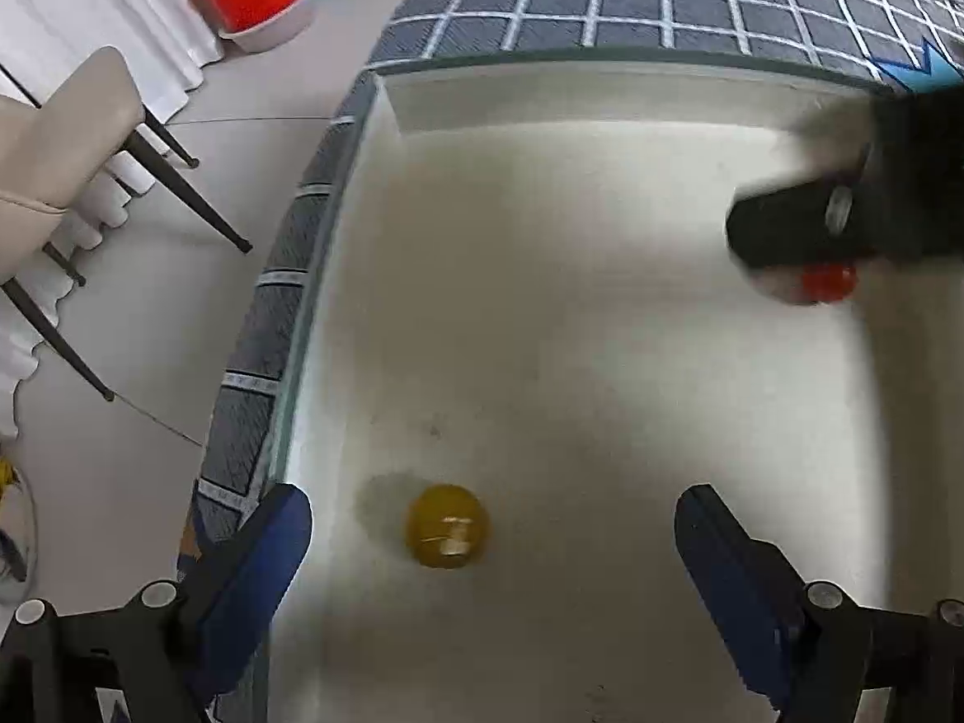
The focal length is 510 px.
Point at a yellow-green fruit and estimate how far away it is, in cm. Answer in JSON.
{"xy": [447, 523], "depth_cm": 12.2}
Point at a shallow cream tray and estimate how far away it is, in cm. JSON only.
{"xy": [651, 115], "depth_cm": 18.1}
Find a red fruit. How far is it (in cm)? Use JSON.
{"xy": [826, 282], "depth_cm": 12.9}
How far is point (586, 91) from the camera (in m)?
0.175
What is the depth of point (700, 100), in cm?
16.9
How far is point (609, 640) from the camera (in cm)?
11.9
